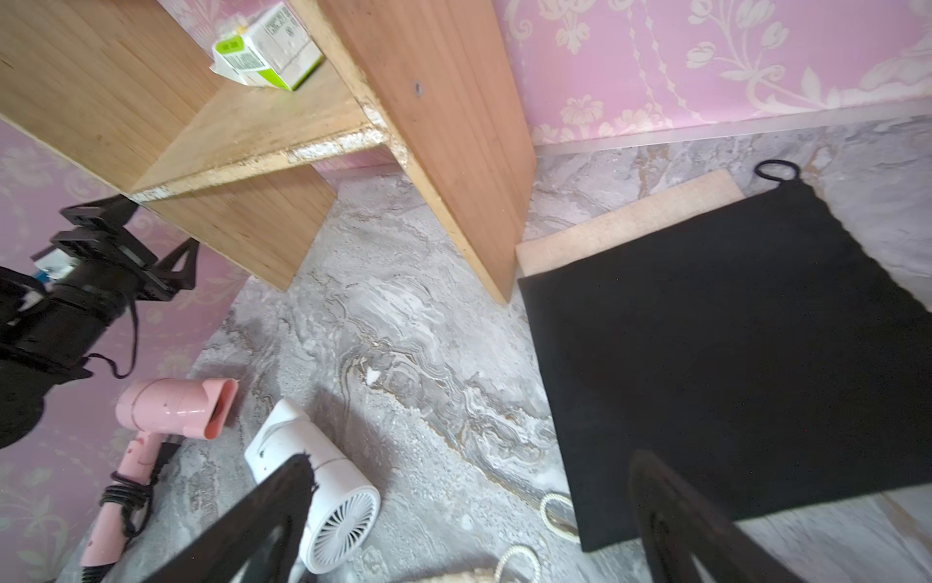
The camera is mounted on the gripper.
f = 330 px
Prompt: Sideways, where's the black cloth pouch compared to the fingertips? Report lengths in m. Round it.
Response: Right by 0.19 meters

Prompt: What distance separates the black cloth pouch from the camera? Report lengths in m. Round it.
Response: 0.23 meters

